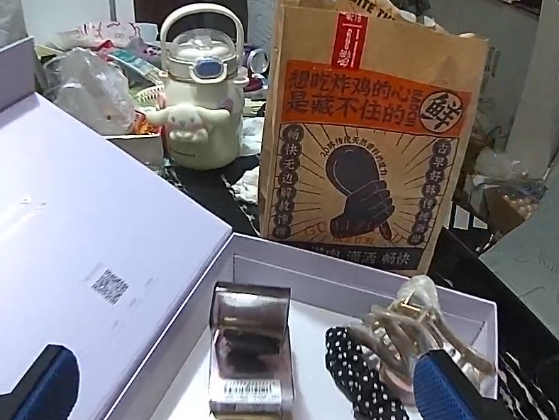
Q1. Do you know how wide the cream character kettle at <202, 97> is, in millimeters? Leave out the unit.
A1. 88

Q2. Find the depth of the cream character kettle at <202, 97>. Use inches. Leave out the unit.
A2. 18.2

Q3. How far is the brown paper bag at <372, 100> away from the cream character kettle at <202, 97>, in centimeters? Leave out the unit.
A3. 23.1

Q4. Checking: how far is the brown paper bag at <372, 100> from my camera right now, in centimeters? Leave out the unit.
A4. 28.2

